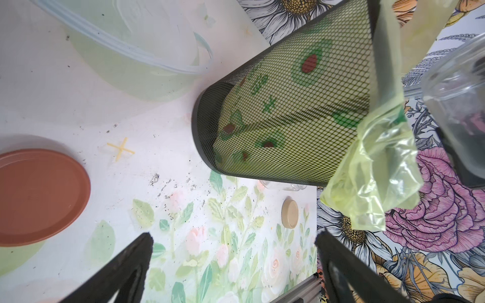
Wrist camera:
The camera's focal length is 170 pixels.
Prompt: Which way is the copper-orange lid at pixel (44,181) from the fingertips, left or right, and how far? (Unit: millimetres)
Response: 183 mm left.

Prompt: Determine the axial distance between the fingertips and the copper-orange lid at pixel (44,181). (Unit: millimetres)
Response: 68 mm.

